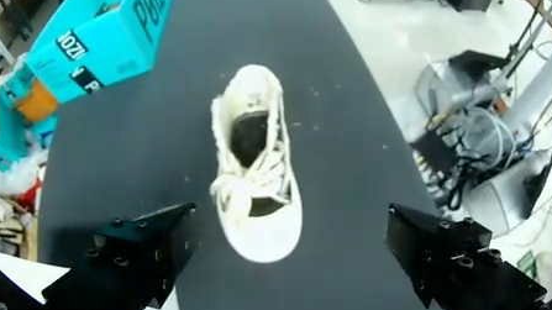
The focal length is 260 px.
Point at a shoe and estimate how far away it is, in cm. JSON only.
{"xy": [255, 172], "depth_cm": 25.8}
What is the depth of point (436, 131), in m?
1.053
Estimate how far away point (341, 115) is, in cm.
38.7
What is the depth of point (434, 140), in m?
1.033
